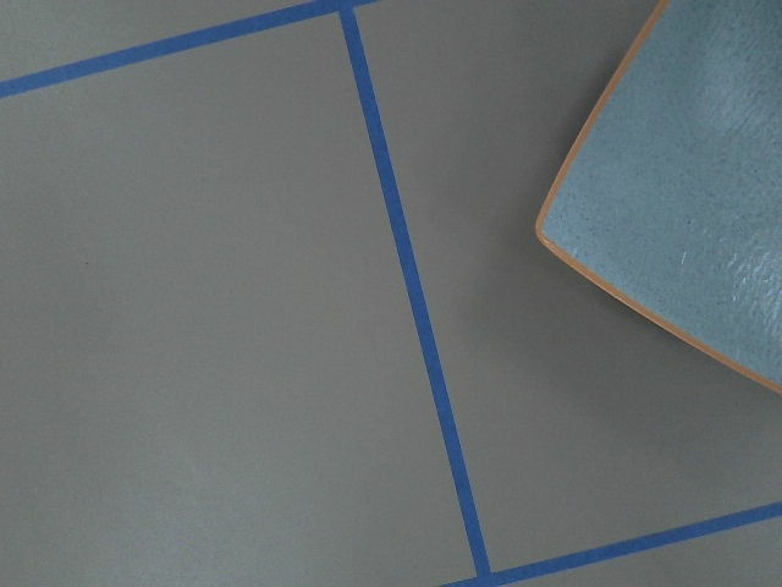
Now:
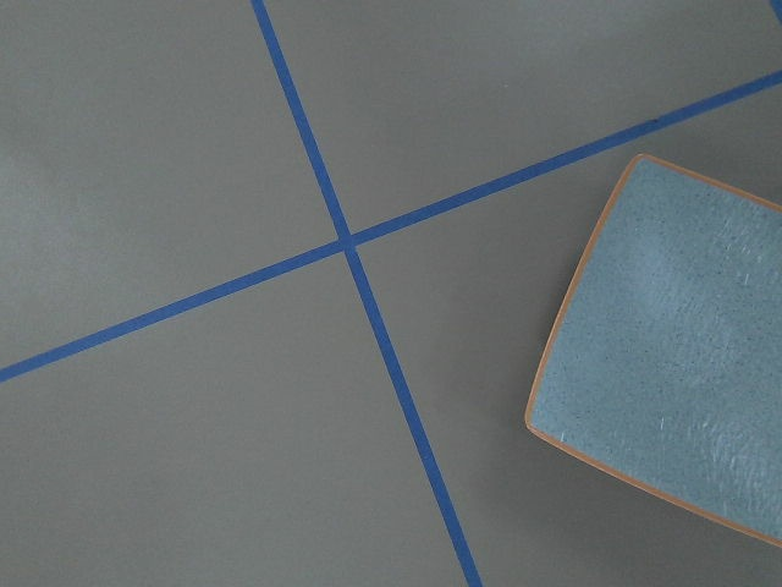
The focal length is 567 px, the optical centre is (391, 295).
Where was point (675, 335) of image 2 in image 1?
[718, 159]
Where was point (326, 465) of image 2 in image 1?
[290, 267]
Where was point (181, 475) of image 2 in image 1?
[116, 257]
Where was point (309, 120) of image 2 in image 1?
out of view
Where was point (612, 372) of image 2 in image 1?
[641, 190]
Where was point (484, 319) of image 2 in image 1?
[496, 123]
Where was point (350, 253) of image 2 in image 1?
[346, 16]
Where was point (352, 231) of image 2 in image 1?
out of view
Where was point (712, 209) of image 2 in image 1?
out of view
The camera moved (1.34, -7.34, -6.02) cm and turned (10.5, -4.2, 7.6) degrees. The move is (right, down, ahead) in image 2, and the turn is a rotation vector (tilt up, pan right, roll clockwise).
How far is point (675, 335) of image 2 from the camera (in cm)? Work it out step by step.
In image 1: (718, 159)
Lens distortion: small
With the camera's turn undone = (718, 159) rotated by (-10.5, 4.2, -7.6) degrees = (749, 217)
Disparity in y = 217 − 335 = -118 px
Pixels from centre = 217 − 295 = -78 px
Depth = (focal length × move down − pixels from centre × move ahead) ÷ disparity = (567 × (-7.34) − (-78) × (-6.02)) ÷ (-118) = (-4161.78 − 469.56) ÷ (-118) = -4631.34 ÷ (-118) = 39.2 cm
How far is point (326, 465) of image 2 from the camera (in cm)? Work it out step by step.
In image 1: (290, 267)
Lens distortion: small
With the camera's turn undone = (290, 267) rotated by (-10.5, 4.2, -7.6) degrees = (336, 382)
Disparity in y = 382 − 465 = -83 px
Pixels from centre = 382 − 295 = 87 px
Depth = (focal length × move down − pixels from centre × move ahead) ÷ disparity = (567 × (-7.34) − 87 × (-6.02)) ÷ (-83) = (-4161.78 − (-523.74)) ÷ (-83) = -3638.04 ÷ (-83) = 43.8 cm
